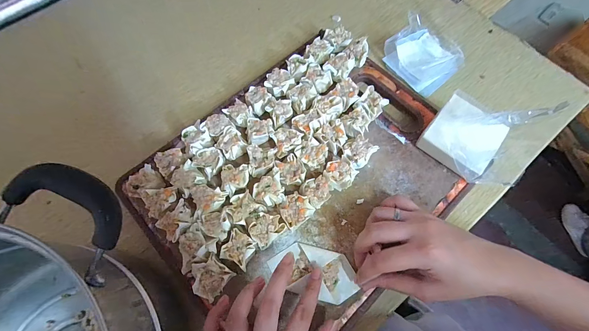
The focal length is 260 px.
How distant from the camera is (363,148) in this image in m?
0.31

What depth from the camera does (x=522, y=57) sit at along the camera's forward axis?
1.333 feet

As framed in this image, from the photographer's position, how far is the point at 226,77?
399mm

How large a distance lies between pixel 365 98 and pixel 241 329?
289 millimetres

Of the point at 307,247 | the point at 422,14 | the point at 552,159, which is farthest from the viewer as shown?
the point at 552,159

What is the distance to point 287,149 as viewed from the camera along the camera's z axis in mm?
320

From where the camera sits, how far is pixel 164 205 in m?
0.29

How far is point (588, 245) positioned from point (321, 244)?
5.477 ft

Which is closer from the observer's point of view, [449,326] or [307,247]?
[307,247]

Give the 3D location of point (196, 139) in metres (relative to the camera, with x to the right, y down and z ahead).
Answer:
(-0.119, -0.032, 0.319)

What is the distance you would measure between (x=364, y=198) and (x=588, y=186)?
5.943 ft

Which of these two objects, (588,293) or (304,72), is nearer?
(588,293)

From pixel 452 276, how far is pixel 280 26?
413mm

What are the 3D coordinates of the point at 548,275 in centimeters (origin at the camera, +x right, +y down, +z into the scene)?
(22.6, 9.8, 23.5)

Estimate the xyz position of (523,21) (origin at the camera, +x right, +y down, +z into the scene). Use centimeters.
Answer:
(108.9, -68.7, 126.0)

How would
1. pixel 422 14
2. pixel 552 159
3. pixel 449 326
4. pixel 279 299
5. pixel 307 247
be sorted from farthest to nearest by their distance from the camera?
pixel 552 159 > pixel 422 14 > pixel 449 326 > pixel 307 247 > pixel 279 299

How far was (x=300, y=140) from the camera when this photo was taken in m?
0.32

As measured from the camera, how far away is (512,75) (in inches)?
15.61

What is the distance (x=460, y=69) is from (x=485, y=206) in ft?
0.66

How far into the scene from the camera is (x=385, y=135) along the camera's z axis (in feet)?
1.14

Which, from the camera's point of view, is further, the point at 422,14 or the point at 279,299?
the point at 422,14

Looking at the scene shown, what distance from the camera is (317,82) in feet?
1.16

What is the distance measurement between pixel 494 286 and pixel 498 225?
147.5cm
